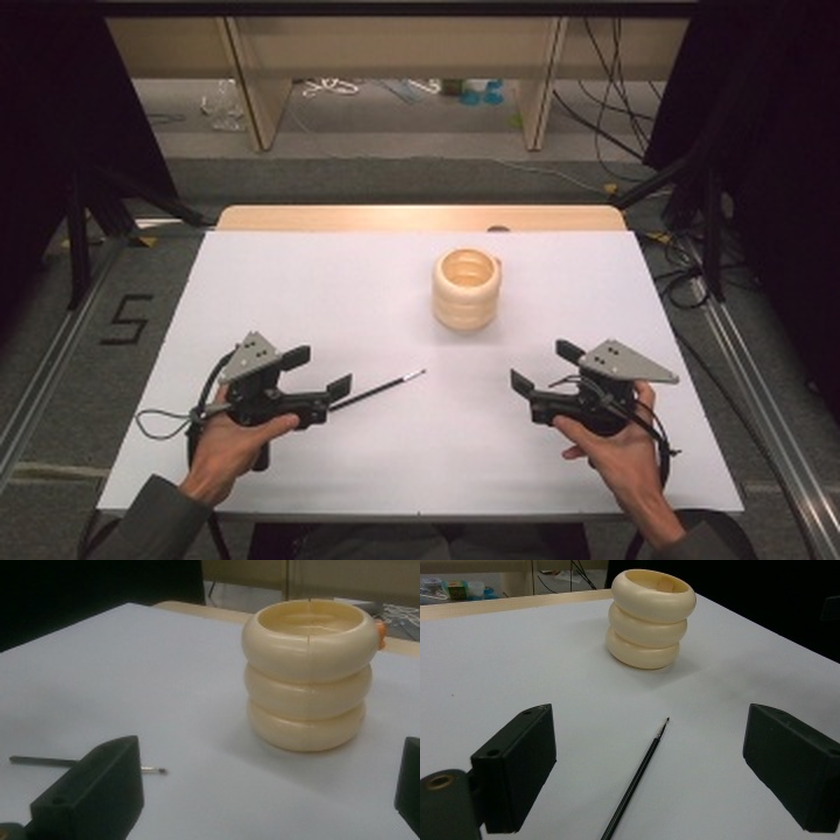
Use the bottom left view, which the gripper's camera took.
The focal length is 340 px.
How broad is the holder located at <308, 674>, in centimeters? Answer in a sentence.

The holder located at <308, 674> is approximately 9.7 cm in width.

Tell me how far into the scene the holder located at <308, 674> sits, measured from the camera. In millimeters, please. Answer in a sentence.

Looking through the camera, the holder located at <308, 674> is about 231 mm away.

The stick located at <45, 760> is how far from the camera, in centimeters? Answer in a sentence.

The stick located at <45, 760> sits 29.7 cm from the camera.

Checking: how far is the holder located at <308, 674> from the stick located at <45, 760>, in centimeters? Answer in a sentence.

Measured in 3D, the distance from the holder located at <308, 674> to the stick located at <45, 760> is 24.0 cm.

